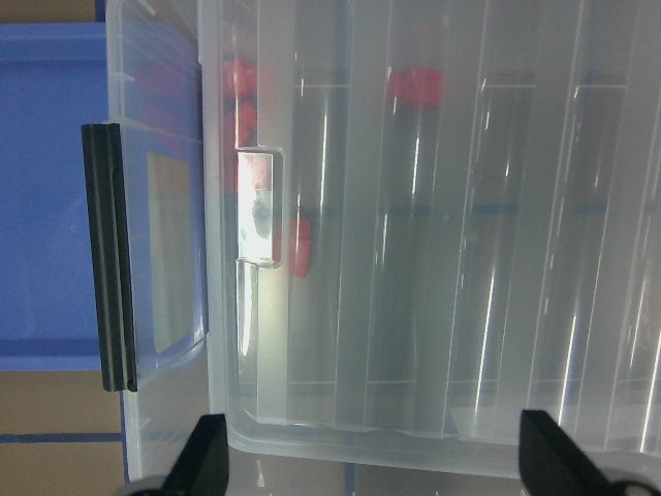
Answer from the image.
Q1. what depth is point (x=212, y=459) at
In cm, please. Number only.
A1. 12.8

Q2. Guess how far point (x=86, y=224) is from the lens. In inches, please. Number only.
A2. 19.3

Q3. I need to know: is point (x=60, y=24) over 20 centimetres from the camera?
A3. Yes

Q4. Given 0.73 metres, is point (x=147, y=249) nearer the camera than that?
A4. Yes

